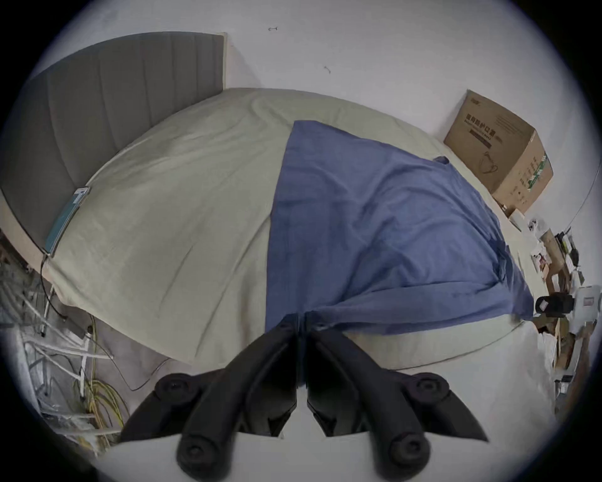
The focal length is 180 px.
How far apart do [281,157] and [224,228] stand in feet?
0.539

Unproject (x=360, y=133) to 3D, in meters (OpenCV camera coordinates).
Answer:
(0.165, -0.302, 0.424)

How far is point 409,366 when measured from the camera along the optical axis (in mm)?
126

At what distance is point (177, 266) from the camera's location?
145 mm

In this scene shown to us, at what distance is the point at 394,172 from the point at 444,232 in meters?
0.148

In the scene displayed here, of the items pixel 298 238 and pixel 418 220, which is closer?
pixel 298 238

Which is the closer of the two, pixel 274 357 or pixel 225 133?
pixel 274 357

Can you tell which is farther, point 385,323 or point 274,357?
point 385,323

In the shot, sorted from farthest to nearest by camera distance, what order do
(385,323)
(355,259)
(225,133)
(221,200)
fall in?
1. (225,133)
2. (221,200)
3. (355,259)
4. (385,323)

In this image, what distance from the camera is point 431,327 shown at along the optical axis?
148mm

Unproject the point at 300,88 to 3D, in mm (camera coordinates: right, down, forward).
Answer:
(-2, -873, 776)

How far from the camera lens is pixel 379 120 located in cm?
61.8

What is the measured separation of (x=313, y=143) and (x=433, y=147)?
2.341 ft

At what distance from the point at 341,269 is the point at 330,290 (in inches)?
0.97

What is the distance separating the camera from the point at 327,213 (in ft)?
0.692

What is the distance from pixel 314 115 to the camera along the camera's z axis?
45.7 cm

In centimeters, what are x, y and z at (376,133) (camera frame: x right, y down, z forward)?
(23.6, -34.1, 46.4)

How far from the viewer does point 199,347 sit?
0.112 meters

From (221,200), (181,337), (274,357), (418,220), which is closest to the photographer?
(274,357)

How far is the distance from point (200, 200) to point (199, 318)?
0.141 metres

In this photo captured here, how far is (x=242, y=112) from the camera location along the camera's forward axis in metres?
0.412

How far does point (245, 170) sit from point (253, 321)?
8.09 inches

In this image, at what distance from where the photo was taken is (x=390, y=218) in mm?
219
